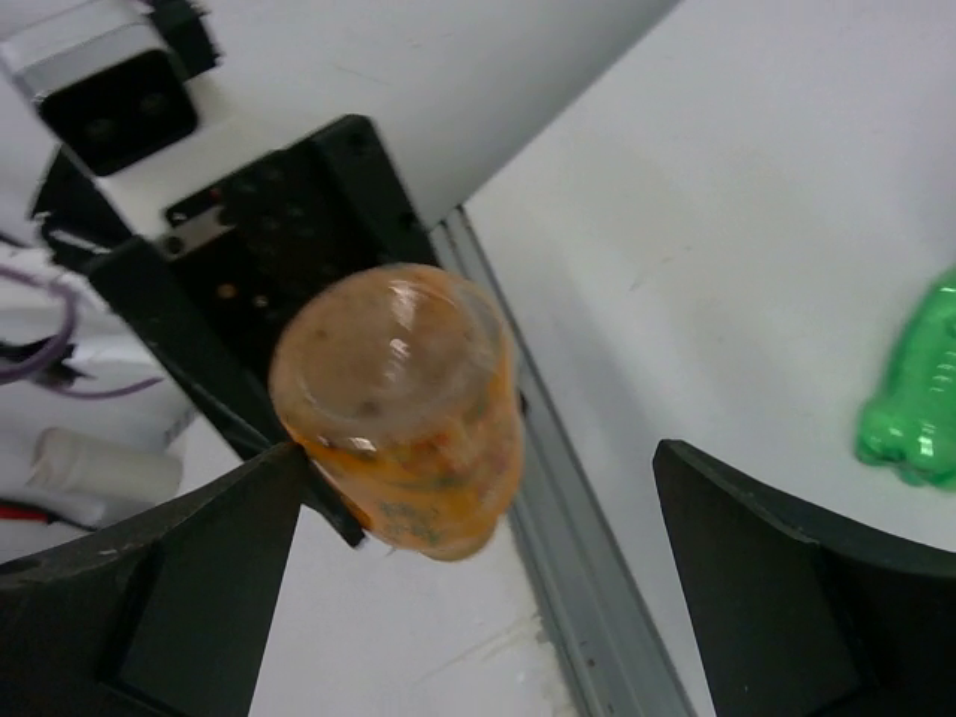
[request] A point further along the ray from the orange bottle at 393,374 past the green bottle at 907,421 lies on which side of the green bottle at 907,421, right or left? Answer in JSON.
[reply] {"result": "right"}
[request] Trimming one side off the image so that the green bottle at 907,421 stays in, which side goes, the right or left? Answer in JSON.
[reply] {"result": "left"}
